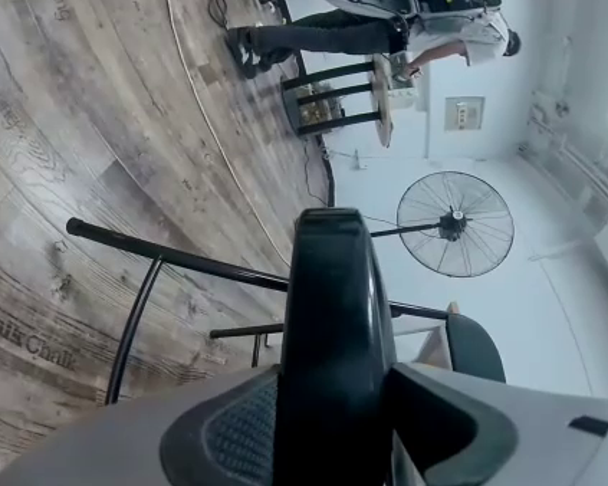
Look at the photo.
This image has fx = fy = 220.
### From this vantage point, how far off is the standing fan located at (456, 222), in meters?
Approx. 1.208 m.

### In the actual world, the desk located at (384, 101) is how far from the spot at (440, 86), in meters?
Approx. 1.395 m.

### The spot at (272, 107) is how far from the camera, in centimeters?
Approx. 127.0 cm.

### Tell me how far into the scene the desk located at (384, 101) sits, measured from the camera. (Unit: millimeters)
Approx. 1436 mm.

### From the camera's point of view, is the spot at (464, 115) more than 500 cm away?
No.

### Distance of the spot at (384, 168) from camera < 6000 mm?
Yes.

